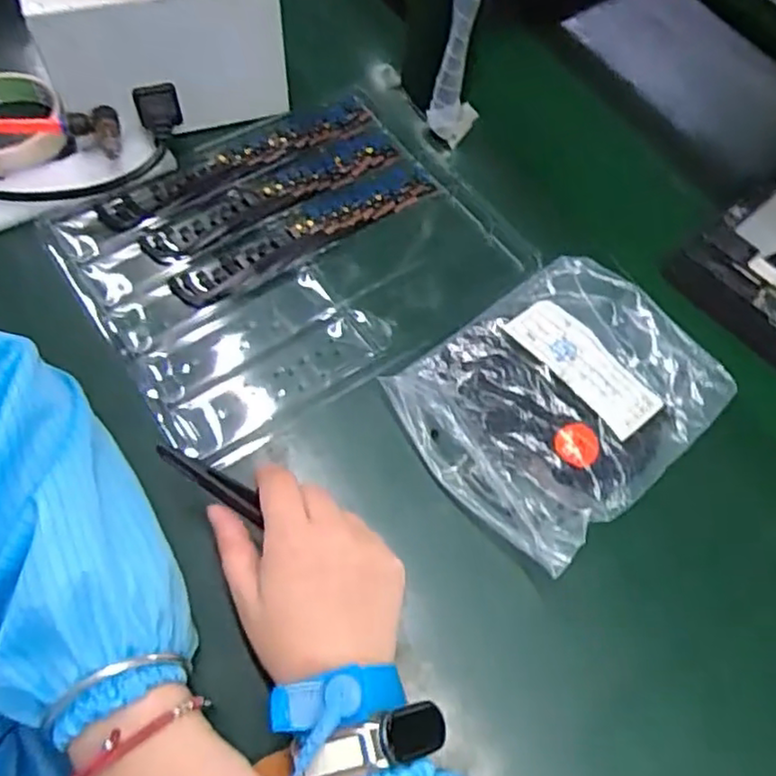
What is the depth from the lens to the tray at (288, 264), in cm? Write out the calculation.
Edges: (155, 427), (510, 226)
Real size across the view ~ 27.7 cm
Size in pixels = sqrt((510 - 155)**2 + (427 - 226)**2) = 408 px
Focal length ~ 660 px
Depth = focal length * real size / size in pixels = 660 * 27.7 / 408 = 44.8 cm
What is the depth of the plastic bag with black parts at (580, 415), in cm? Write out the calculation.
Edges: (452, 497), (650, 298)
Real size across the view ~ 16.5 cm
Size in pixels = sqrt((650 - 452)**2 + (497 - 298)**2) = 281 px
Depth = focal length * real size / size in pixels = 660 * 16.5 / 281 = 38.8 cm
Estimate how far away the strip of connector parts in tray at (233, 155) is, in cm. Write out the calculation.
Edges: (99, 221), (361, 105)
Real size across the view ~ 20.8 cm
Size in pixels = sqrt((361 - 99)**2 + (221 - 105)**2) = 287 px
Depth = focal length * real size / size in pixels = 660 * 20.8 / 287 = 47.8 cm
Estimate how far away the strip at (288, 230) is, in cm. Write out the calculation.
Edges: (182, 301), (422, 171)
Real size across the view ~ 18.6 cm
Size in pixels = sqrt((422 - 182)**2 + (301 - 171)**2) = 273 px
Depth = focal length * real size / size in pixels = 660 * 18.6 / 273 = 45.0 cm
